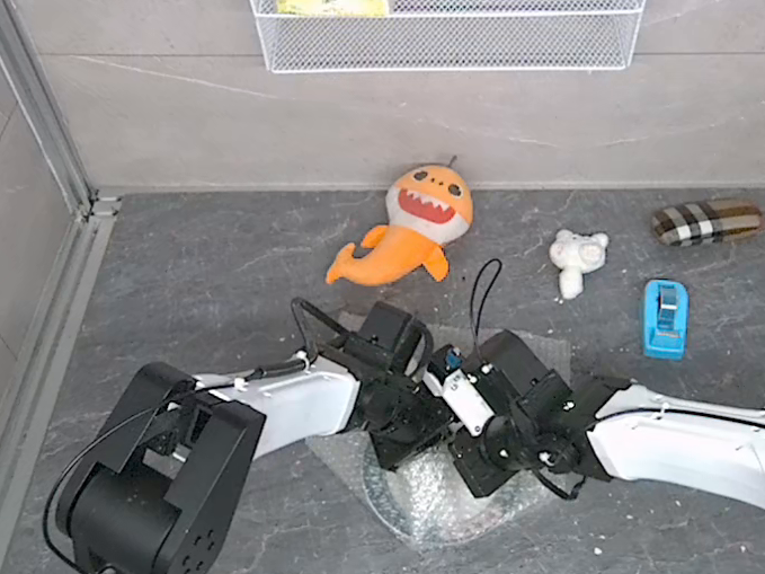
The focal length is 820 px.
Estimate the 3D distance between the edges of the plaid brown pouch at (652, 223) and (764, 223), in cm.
16.1
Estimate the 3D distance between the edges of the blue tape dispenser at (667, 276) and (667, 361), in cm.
10.9
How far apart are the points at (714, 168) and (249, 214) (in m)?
0.70
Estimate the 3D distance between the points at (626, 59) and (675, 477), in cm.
52.8
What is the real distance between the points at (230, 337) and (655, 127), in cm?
66.0
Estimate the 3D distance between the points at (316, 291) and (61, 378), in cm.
34.1
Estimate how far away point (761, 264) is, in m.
1.15
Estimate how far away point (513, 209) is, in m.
1.21
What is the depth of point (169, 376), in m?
0.56
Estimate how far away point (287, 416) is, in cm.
60.2
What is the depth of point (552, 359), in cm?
103.0
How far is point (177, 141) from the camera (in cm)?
120.1
